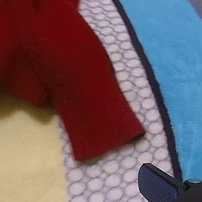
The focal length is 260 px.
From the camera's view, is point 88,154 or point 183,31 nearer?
point 88,154

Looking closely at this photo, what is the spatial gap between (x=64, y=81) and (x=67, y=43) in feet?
0.13

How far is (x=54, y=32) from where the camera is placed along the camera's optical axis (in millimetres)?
257

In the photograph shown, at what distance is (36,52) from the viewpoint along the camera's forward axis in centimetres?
24.4

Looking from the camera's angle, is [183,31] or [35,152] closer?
[35,152]

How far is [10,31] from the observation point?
0.835 ft

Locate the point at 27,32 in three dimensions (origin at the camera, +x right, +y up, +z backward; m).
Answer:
(-0.071, 0.068, -0.247)

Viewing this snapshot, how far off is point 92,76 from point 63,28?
60mm

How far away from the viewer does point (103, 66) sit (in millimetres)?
276

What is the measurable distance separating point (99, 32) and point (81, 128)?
13.2cm

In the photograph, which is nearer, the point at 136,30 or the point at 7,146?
the point at 7,146

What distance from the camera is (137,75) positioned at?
29.3 cm

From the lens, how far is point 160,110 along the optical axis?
0.28 metres

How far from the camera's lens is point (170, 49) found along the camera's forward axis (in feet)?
1.01

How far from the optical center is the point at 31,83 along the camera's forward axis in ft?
0.82

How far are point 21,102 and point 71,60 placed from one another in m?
0.07

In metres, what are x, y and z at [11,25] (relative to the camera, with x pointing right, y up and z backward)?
(-0.092, 0.080, -0.258)
